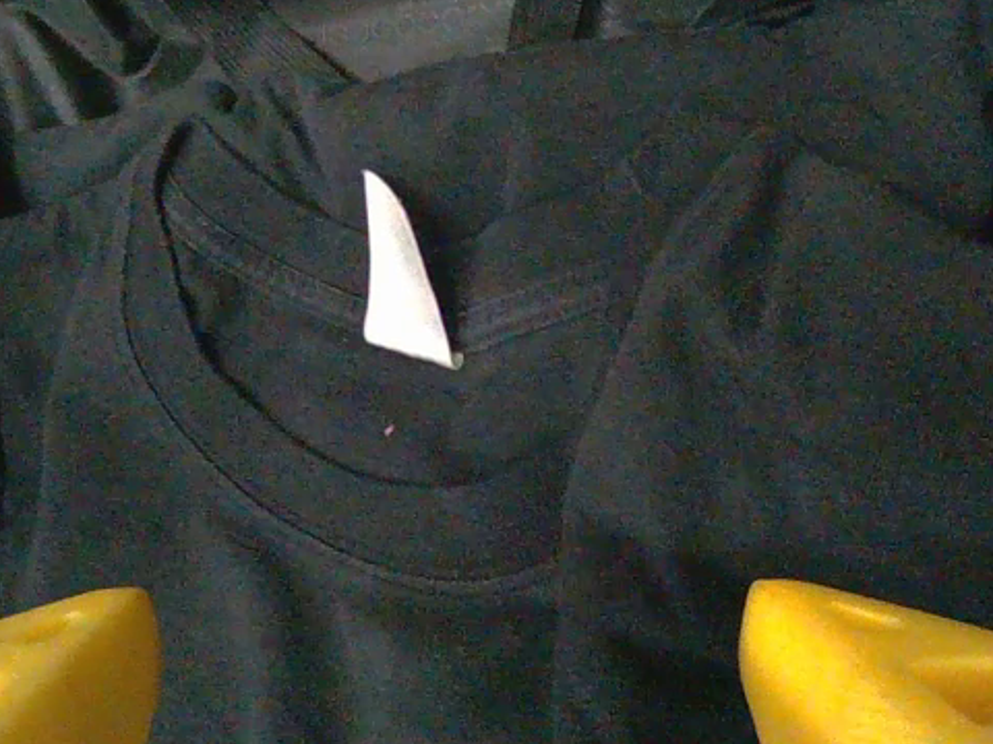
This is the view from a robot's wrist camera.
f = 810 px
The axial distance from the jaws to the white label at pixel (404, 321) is 5 inches.
